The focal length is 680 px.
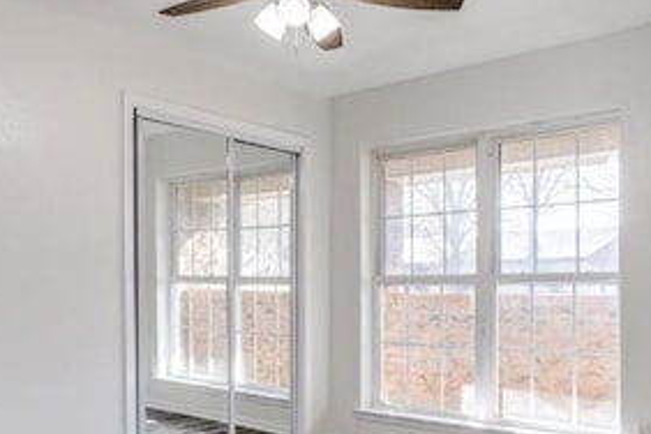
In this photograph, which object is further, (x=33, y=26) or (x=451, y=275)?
(x=451, y=275)

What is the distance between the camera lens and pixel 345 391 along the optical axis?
4819 millimetres

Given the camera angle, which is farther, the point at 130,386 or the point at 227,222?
the point at 227,222

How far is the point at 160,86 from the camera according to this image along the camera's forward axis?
411 centimetres

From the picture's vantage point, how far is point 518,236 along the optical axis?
13.3 feet

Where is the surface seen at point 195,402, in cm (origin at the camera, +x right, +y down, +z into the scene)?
(-80, 118, 437)

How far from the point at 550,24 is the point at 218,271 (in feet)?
8.09

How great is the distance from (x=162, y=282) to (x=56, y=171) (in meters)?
0.89

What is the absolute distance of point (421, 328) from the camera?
4540 millimetres

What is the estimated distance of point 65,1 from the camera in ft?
11.8

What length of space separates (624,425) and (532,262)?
1.08m

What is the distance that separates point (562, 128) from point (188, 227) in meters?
2.34

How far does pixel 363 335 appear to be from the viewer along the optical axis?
4749mm

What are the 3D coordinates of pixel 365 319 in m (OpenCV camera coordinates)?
(0.30, 0.73, 4.76)

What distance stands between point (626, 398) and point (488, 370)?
0.92 m

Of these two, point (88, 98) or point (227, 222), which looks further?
point (227, 222)

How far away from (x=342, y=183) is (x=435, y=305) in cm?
113

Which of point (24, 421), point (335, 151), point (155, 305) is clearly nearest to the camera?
point (24, 421)

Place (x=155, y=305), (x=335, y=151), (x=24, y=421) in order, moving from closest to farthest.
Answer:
(x=24, y=421), (x=155, y=305), (x=335, y=151)

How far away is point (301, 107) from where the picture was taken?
16.1 ft

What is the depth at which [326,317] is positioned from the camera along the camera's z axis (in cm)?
494

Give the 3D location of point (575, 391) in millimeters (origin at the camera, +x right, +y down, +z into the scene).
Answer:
(1441, 1002, 3683)

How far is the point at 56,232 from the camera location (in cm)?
365
